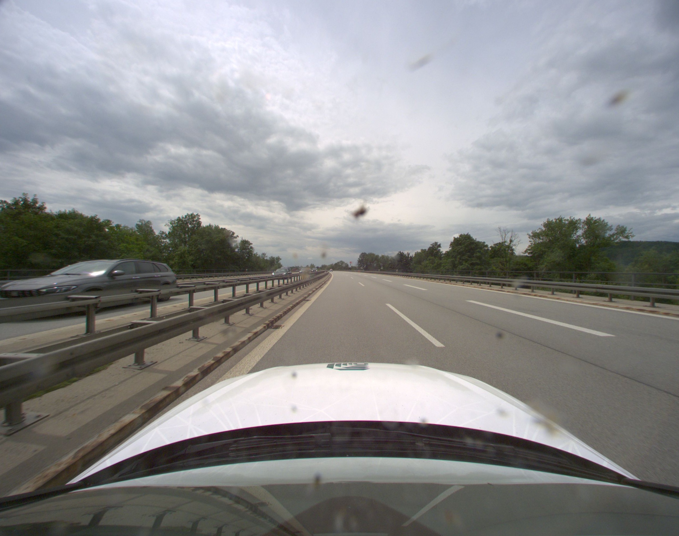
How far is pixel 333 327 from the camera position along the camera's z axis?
6.43 metres

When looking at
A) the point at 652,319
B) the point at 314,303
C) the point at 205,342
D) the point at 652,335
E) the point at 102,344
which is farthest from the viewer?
the point at 314,303

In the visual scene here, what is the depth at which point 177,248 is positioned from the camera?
61586 mm

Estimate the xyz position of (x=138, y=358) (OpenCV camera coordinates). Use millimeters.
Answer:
(-2909, 1279, 3587)

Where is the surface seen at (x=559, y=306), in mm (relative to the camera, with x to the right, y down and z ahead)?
(7730, 1403, 9115)

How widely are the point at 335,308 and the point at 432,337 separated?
15.4 ft

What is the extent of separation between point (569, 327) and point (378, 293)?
30.6 feet

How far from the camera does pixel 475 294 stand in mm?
13581

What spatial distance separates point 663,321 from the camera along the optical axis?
6419 mm

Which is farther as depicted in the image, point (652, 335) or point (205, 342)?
point (652, 335)

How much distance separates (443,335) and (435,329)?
1.52 ft

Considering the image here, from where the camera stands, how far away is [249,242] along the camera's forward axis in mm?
71941

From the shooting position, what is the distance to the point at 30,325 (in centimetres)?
509

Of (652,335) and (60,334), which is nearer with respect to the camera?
(60,334)

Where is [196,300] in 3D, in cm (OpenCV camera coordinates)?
(-490, 111, 841)

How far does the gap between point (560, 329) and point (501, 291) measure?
958cm

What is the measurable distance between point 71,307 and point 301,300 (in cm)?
830

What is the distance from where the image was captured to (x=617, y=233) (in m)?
54.5

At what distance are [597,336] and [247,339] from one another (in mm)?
7188

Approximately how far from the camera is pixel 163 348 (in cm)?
410

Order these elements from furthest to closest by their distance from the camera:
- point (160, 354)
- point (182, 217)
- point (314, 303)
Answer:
point (182, 217)
point (314, 303)
point (160, 354)

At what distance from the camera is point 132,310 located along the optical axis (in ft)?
22.7

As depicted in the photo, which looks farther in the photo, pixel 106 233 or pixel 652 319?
pixel 106 233
